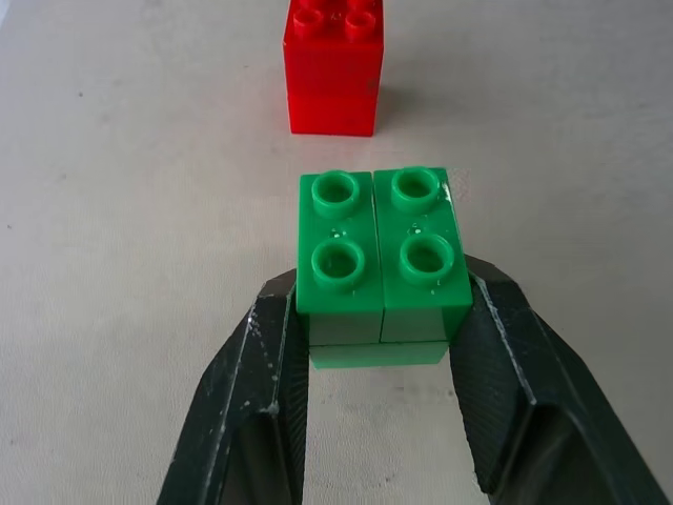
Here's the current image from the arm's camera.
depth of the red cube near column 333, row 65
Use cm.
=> 13.3 centimetres
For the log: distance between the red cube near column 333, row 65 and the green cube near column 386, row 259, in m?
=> 0.081 metres
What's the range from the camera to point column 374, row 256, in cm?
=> 8.1 centimetres
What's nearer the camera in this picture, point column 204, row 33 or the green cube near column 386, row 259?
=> the green cube near column 386, row 259
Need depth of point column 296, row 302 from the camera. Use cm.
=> 8.2 centimetres
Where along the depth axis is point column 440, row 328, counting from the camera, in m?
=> 0.086 metres
